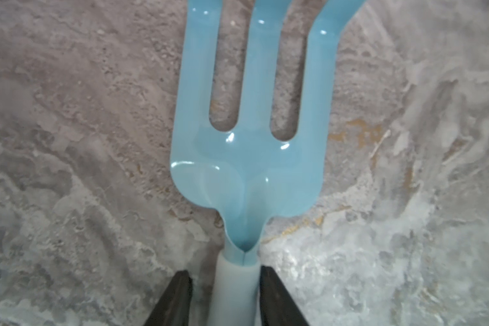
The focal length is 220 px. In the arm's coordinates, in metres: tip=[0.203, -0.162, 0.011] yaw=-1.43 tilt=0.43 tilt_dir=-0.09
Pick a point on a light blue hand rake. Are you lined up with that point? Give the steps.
Light blue hand rake: pixel (241, 172)
Going straight down, the gripper lands at: (224, 277)
Gap right in the picture ≈ 0.007 m
Gap up in the picture ≈ 0.043 m
Picture right, in the arm's axes = (cos(yaw), sin(yaw)) = (cos(-1.43), sin(-1.43)) = (0.140, -0.990)
Picture up, in the arm's axes = (-sin(yaw), cos(yaw)) = (0.990, 0.140)
Move = gap right * picture right + gap up * picture up = 0.007 * (0.140, -0.990) + 0.043 * (0.990, 0.140) = (0.044, -0.001) m
Target = tip + move = (0.203, -0.162) + (0.044, -0.001) = (0.247, -0.163) m
Length of the move = sqrt(0.044^2 + (-0.001)^2) = 0.044 m
Lined up (within 0.02 m)? 0.044 >= 0.02, so no
